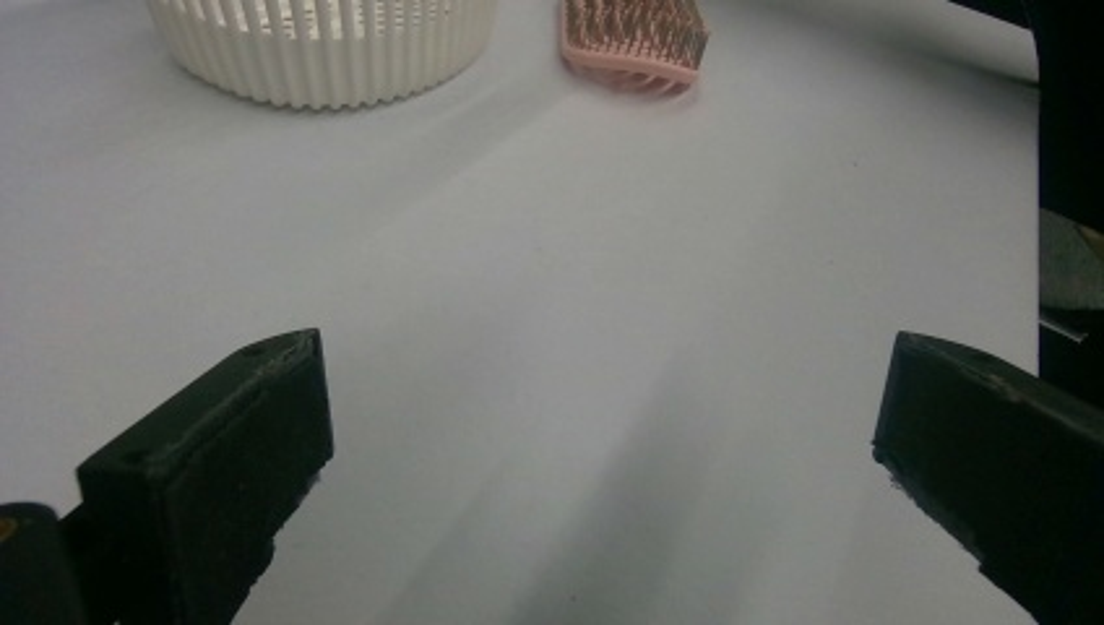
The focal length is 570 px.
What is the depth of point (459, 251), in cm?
19.5
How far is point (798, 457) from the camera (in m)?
0.166
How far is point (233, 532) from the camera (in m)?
0.066
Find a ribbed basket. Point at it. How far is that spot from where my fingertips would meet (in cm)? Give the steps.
Where the fingertips would meet: pixel (600, 350), depth ≈ 11.4 cm
Ribbed basket: pixel (350, 53), depth ≈ 20.8 cm
Ahead = object depth - fingertip depth = 20.8 - 11.4 = 9.4 cm
Right of the fingertips ≈ -8.4 cm
Down from the fingertips ≈ -10.4 cm
Straight-line distance = √(ahead² + right² + down²) = √(9.4² + (-8.4)² + (-10.4)²) = 16.3 cm
